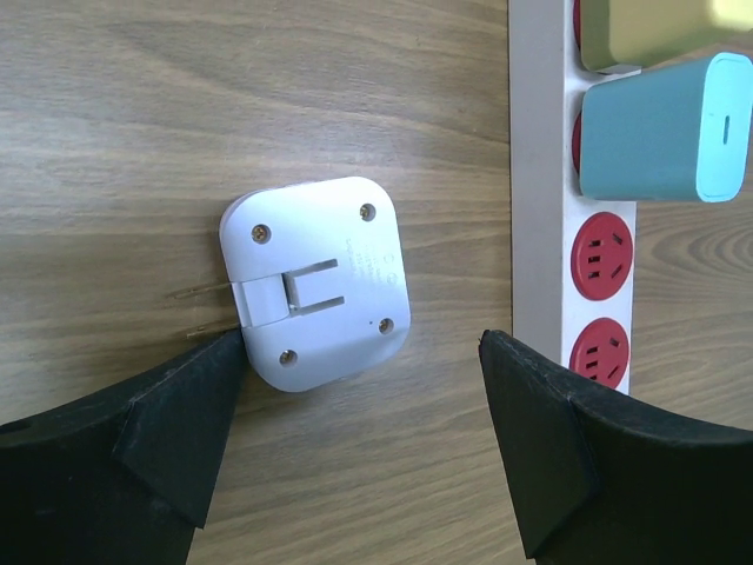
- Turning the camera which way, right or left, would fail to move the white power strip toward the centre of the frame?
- Left.
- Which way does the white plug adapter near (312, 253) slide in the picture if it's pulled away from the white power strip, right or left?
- Left.
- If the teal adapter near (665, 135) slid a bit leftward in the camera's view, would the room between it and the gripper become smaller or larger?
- Smaller.
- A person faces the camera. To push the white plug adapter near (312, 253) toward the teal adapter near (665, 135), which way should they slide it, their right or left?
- Left.
